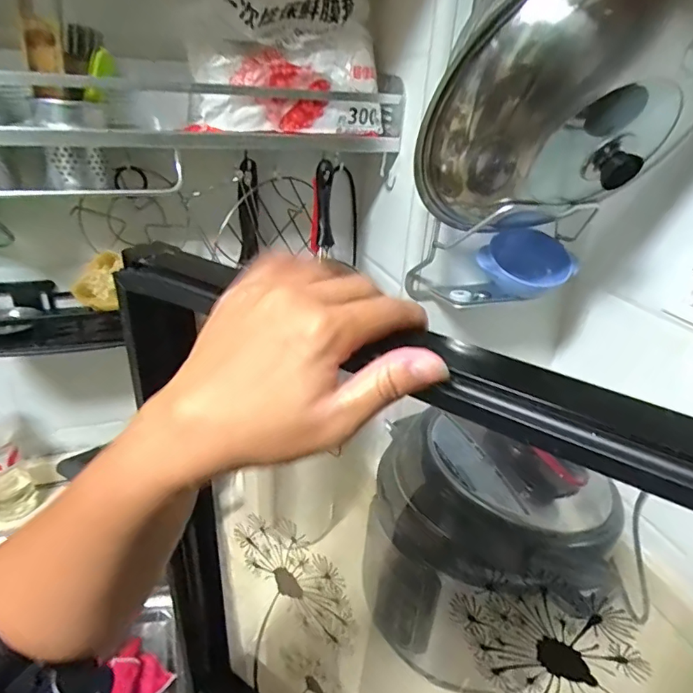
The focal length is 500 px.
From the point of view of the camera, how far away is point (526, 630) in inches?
11.08

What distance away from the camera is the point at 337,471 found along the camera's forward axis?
79.2cm

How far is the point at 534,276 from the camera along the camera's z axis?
787 mm

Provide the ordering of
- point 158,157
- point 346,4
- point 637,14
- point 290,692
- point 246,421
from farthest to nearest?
point 158,157 → point 346,4 → point 290,692 → point 637,14 → point 246,421

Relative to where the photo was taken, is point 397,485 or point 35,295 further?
point 35,295

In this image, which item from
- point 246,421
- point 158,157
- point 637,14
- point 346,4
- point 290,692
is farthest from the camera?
point 158,157

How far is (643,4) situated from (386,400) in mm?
493

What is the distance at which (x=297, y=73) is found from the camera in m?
0.632

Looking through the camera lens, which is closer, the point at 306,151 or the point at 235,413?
the point at 235,413

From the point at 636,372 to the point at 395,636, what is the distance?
506 millimetres

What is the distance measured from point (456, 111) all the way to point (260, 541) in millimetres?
450

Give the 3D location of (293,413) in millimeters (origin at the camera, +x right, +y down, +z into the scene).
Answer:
(-22, 27, 203)

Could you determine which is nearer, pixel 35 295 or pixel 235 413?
pixel 235 413

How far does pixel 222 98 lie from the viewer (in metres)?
0.623

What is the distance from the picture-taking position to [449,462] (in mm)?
543

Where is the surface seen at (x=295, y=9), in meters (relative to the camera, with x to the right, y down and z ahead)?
(-0.063, -0.418, 0.615)

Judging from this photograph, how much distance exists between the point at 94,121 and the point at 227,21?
222 millimetres

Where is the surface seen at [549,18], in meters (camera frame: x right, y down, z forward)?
(0.189, -0.305, 0.460)

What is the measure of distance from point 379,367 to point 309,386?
3.1 cm

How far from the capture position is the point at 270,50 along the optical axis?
25.35 inches

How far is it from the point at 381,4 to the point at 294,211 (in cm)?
30.3

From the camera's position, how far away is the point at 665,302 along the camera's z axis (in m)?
0.696

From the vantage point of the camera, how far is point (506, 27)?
1.496ft
